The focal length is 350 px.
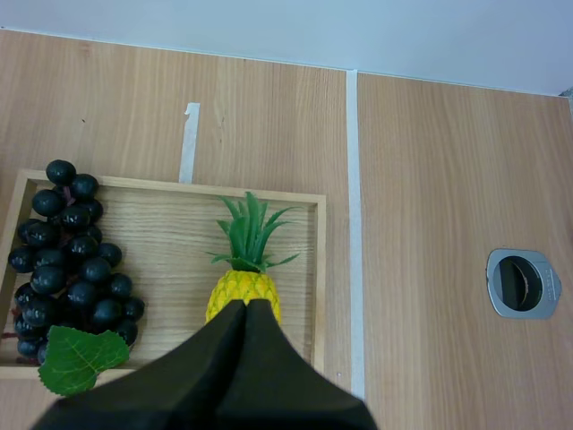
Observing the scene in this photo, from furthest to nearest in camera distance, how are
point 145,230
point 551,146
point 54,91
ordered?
point 551,146 > point 54,91 > point 145,230

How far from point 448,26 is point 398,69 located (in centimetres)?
6.8

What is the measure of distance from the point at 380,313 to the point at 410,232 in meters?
0.09

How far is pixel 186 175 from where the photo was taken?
0.33 m

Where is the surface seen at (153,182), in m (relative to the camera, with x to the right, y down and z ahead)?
(-0.117, -0.031, 0.298)

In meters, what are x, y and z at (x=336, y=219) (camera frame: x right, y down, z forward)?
(0.046, 0.000, 0.340)

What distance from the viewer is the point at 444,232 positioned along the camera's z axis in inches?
13.90

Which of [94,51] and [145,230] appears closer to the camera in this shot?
[145,230]

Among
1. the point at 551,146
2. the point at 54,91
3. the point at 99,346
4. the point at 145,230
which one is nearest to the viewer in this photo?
the point at 99,346

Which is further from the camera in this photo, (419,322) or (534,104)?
(534,104)

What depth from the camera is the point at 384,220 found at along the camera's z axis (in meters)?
0.35

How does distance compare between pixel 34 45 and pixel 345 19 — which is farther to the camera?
pixel 34 45

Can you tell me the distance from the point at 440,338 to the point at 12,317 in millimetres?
370

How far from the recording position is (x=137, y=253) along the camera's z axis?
299 mm

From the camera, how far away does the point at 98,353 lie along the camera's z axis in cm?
24.4

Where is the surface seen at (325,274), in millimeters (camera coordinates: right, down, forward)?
(34, 53, 327)

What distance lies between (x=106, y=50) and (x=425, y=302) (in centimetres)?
40.4

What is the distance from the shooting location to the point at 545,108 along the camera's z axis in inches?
16.05

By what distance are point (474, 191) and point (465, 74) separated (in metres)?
0.13

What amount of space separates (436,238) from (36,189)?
0.37 meters

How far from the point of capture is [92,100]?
1.095 ft

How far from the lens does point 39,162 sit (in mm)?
314

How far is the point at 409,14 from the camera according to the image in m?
0.31
